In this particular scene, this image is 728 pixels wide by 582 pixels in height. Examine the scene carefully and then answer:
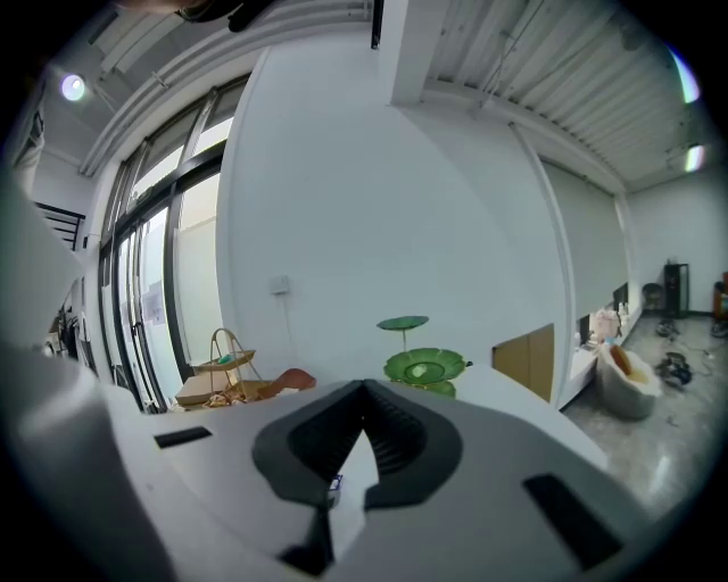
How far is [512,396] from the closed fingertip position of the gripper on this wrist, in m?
0.594

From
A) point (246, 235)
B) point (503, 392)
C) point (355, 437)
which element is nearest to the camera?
point (355, 437)

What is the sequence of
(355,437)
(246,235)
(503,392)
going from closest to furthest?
(355,437) → (503,392) → (246,235)

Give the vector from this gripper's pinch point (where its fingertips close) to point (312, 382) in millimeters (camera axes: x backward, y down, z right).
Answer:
(-485, 288, -195)

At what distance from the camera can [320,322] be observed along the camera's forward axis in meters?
0.799

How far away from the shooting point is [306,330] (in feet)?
2.616

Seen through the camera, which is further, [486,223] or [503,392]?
[486,223]

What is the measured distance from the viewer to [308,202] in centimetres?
79.7

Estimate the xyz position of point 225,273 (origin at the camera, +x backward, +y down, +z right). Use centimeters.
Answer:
(-76.9, -10.5, -75.0)

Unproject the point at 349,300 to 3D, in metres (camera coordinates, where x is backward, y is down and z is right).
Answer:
(-0.803, 0.037, -0.074)

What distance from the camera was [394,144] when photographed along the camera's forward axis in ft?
2.673

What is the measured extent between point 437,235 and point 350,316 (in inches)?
23.58

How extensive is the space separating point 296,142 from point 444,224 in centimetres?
99.3

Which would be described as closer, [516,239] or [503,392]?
[503,392]

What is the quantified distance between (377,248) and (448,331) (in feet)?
1.825

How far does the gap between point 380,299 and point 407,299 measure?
0.133 meters

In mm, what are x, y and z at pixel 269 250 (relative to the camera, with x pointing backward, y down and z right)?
(-793, -216, -491)

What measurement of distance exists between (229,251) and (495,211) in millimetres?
1557

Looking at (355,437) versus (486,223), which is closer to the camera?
(355,437)

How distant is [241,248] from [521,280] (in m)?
1.637

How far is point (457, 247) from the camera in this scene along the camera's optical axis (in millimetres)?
824

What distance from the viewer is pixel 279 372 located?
0.791 m

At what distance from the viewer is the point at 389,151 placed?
0.813m

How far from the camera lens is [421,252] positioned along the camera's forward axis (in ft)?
2.678

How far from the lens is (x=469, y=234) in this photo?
2.718 ft

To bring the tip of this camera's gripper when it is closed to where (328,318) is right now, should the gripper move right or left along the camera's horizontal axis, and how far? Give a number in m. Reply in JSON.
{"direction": "left", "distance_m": 0.171}

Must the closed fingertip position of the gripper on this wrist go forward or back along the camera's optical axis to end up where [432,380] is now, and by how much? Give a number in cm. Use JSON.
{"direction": "forward", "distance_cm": 24.6}
